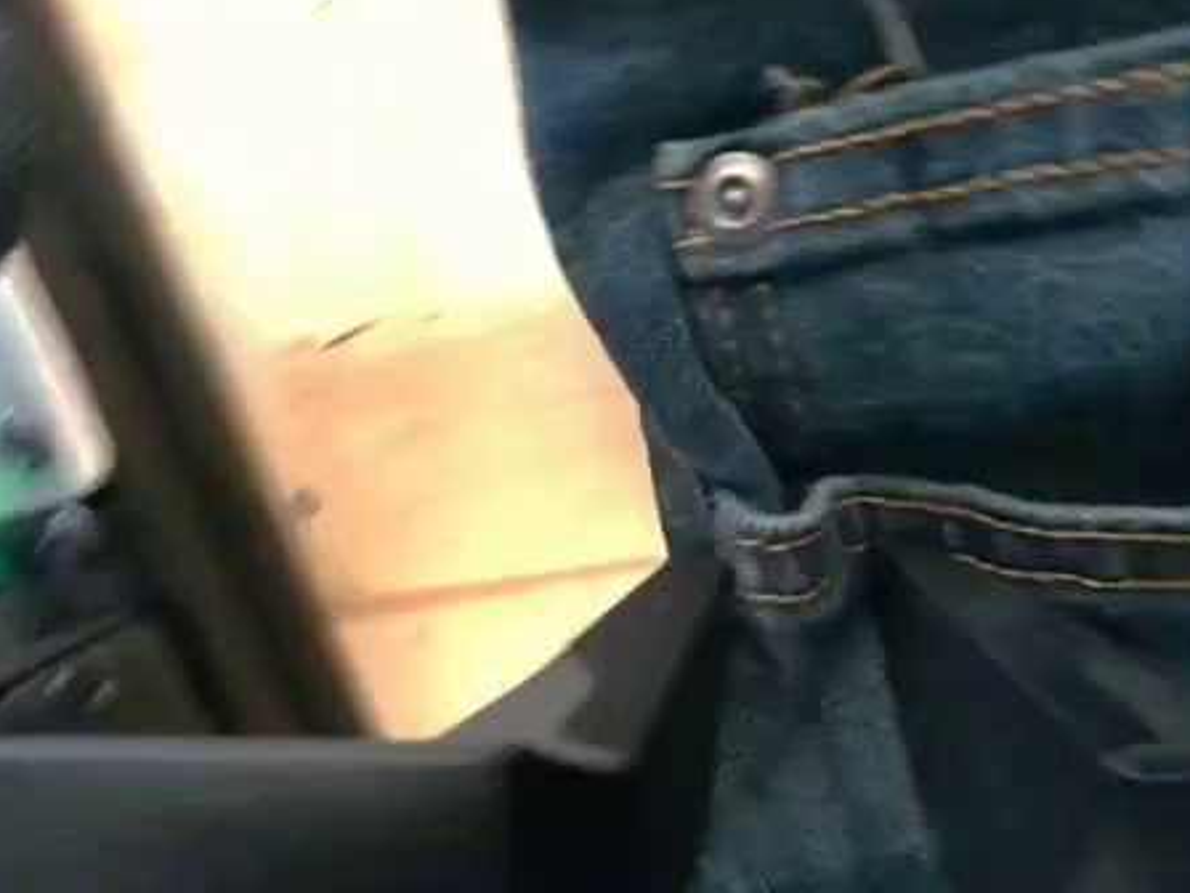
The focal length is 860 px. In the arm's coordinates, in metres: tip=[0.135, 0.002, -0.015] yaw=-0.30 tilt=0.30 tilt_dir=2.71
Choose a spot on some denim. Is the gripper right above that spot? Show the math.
Denim: pixel (1095, 392)
Going straight down, the gripper lands at: (800, 572)
Error right in the image ≈ 0.031 m
Error up in the image ≈ 0.027 m
Image right, in the arm's axes = (cos(yaw), sin(yaw)) = (cos(-0.30), sin(-0.30)) = (0.955, -0.296)
Image up, in the arm's axes = (-sin(yaw), cos(yaw)) = (0.296, 0.955)
Move = error right × image right + error up × image up = 0.031 × (0.955, -0.296) + 0.027 × (0.296, 0.955) = (0.038, 0.017) m
New position = tip + move = (0.135, 0.002) + (0.038, 0.017) = (0.173, 0.019) m
Length of the move = √(0.038² + 0.017²) = 0.042 m
Lined up (within 0.02 m)? 0.042 ≥ 0.02, so no
